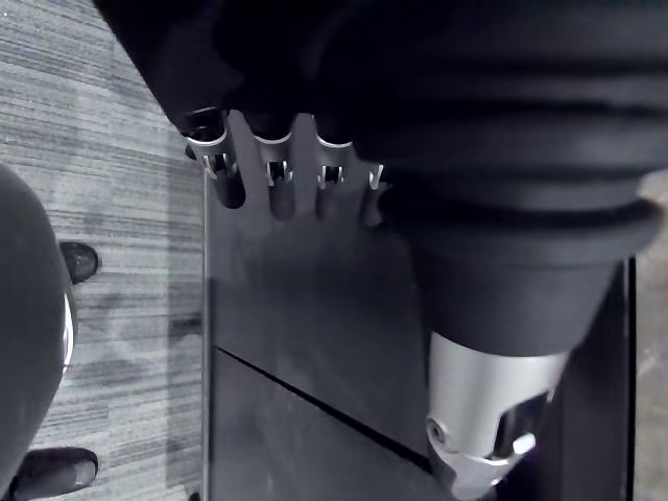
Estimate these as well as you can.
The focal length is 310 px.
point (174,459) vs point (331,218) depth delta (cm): 40.2
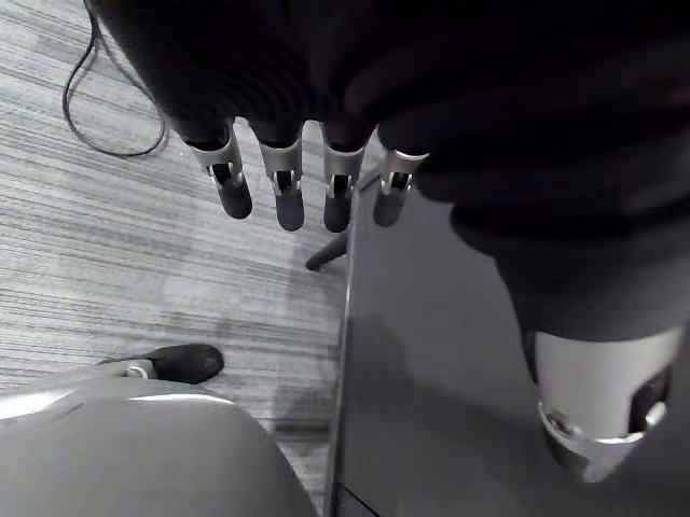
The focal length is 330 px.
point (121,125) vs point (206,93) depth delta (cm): 47.8
